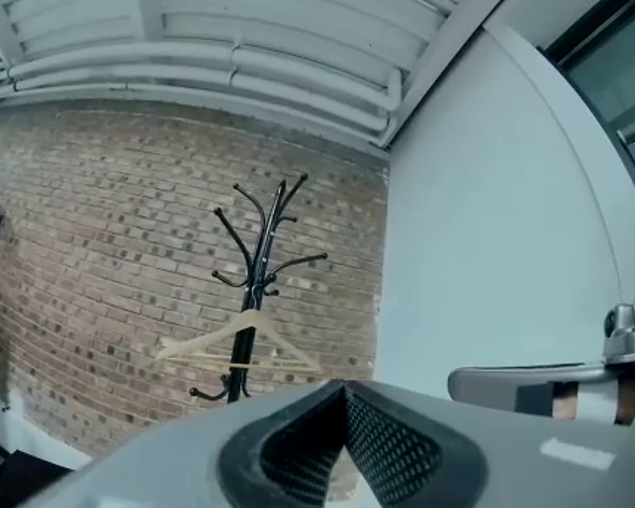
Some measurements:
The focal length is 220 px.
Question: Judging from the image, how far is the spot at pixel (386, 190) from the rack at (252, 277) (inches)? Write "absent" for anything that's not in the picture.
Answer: ~46 inches

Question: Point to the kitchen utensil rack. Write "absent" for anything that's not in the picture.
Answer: absent

